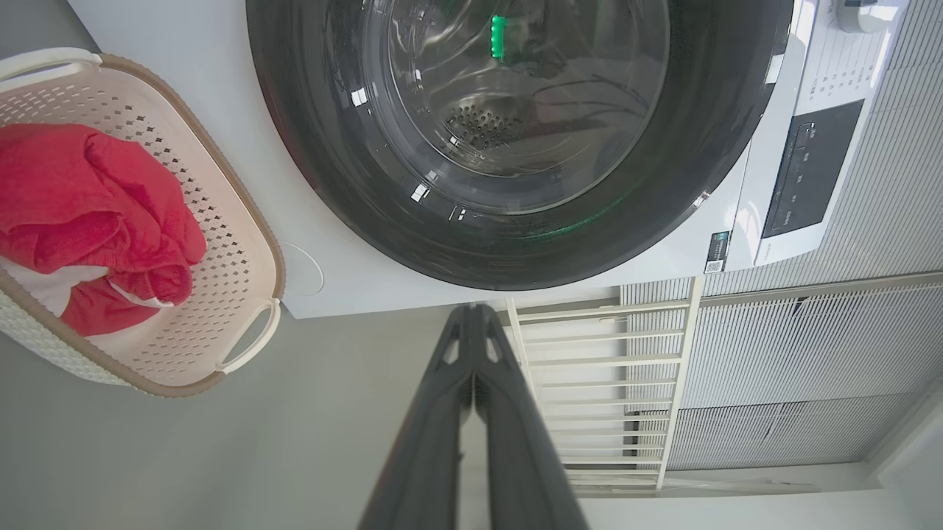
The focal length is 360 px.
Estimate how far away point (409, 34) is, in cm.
36.8
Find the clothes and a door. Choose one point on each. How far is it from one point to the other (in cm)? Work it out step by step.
Clothes: pixel (80, 198), depth ≈ 26.0 cm
Door: pixel (707, 184), depth ≈ 33.7 cm
Gap in the image plane ≈ 51.9 cm
Depth gap = 33.7 − 26.0 = 7.7 cm
Distance = √(gap in the image plane² + depth gap²) = √(51.9² + 7.7²) = 52.5 cm
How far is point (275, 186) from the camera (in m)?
0.44
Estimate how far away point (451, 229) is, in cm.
43.4
